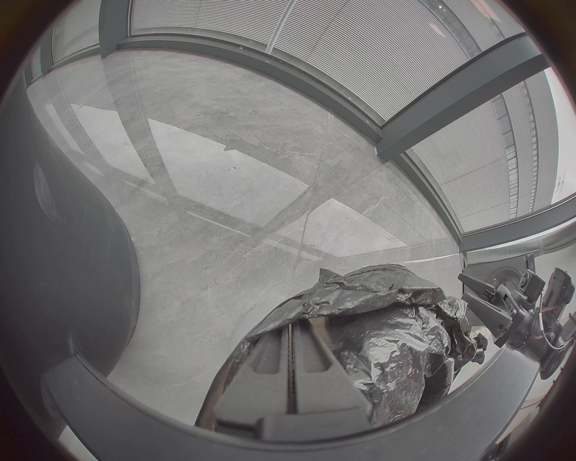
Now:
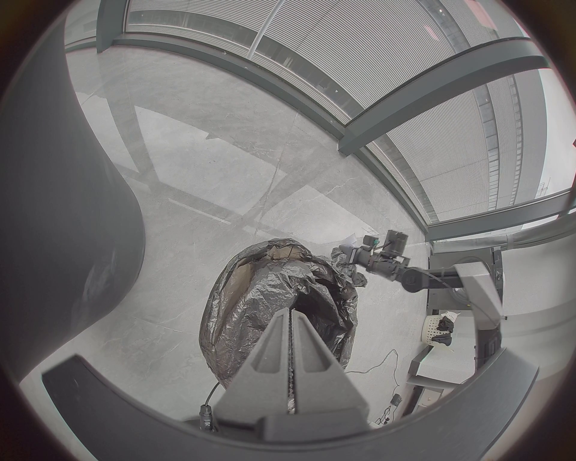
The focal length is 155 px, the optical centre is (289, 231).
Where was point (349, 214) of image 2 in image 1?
[397, 231]
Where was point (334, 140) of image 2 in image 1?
[371, 144]
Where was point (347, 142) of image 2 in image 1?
[386, 147]
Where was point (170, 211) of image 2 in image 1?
[173, 239]
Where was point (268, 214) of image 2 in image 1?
[310, 239]
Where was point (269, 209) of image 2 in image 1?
[311, 232]
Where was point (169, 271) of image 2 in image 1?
[175, 325]
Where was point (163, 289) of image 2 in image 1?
[169, 348]
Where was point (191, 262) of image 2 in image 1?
[206, 314]
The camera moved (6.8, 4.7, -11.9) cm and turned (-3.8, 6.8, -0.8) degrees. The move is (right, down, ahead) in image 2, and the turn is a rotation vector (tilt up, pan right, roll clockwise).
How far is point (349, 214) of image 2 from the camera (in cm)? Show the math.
Same point in image 1: (397, 231)
Lens distortion: too large to triangulate
Estimated depth ≈ 66.4 cm
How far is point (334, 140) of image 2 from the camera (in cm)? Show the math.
Same point in image 1: (371, 144)
Lens distortion: too large to triangulate
Estimated depth ≈ 71.7 cm
